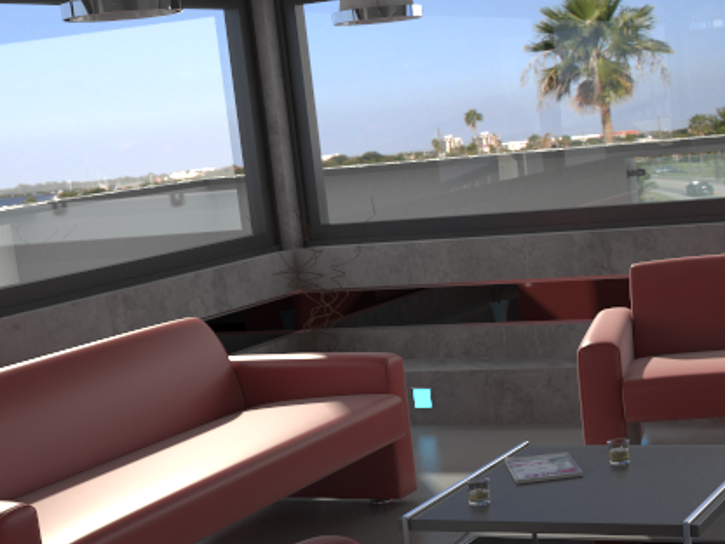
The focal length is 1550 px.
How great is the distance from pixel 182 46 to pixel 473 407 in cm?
248

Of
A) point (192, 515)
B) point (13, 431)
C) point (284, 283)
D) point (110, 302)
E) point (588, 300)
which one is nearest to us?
point (192, 515)

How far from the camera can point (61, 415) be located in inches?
234

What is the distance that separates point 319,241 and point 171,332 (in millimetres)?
2503

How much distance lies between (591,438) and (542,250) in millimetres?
2101

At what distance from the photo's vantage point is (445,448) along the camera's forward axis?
25.5 feet

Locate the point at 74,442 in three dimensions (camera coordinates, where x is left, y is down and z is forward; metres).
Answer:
(1.09, 0.65, 5.96)

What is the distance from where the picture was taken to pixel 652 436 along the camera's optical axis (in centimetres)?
749

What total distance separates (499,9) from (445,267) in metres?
1.43

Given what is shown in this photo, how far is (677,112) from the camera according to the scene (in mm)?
8110

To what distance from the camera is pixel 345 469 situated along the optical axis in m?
6.78

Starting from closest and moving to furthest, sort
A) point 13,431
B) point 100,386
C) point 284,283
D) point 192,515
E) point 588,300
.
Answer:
1. point 192,515
2. point 13,431
3. point 100,386
4. point 588,300
5. point 284,283

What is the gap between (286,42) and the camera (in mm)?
9108

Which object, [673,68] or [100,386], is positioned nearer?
[100,386]

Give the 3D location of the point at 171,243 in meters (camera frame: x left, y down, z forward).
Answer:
(1.00, -0.14, 8.34)

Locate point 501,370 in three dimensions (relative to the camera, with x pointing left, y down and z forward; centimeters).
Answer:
(-73, 52, 816)

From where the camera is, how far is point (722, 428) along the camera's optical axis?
750cm

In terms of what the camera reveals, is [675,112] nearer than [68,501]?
No

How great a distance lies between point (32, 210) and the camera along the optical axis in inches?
292

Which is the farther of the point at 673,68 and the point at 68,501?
the point at 673,68

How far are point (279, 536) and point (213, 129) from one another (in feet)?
9.80

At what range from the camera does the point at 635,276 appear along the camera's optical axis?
717 centimetres

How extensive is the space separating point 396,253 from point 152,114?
5.09 ft
